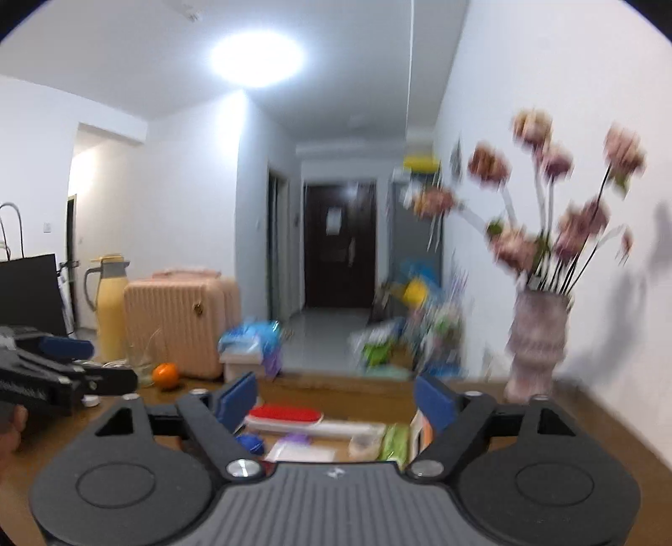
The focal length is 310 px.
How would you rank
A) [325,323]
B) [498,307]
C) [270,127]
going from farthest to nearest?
[325,323] > [270,127] > [498,307]

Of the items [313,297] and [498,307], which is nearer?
[498,307]

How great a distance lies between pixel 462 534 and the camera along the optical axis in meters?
0.04

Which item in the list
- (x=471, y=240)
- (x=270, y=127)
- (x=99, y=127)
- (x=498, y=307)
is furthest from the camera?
(x=270, y=127)

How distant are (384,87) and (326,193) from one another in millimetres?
2384

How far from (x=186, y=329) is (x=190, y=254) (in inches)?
103.32

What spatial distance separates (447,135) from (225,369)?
2.73 m

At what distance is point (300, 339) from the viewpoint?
3813 millimetres

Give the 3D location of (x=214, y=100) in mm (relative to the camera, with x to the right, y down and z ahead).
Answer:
(-1342, -2217, 2685)

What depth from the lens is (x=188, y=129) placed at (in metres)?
2.77

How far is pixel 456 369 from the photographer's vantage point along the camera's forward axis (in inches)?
79.36

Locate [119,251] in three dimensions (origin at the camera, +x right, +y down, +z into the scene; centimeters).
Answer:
(-265.8, -63.6, 309.2)

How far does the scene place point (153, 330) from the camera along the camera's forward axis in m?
0.68

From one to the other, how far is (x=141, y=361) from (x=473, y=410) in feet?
2.52

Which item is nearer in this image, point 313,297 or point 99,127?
point 99,127

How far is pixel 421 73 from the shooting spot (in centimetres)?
206.5

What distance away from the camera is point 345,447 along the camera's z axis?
45.9 centimetres

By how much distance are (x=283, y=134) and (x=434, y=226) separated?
2.58 metres

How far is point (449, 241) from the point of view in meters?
2.66

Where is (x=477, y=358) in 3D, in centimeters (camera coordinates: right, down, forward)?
(81.0, 31.8, 166.7)

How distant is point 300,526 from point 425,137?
4.11 meters

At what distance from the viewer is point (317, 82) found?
101.66 inches

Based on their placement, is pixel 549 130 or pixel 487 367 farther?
pixel 487 367
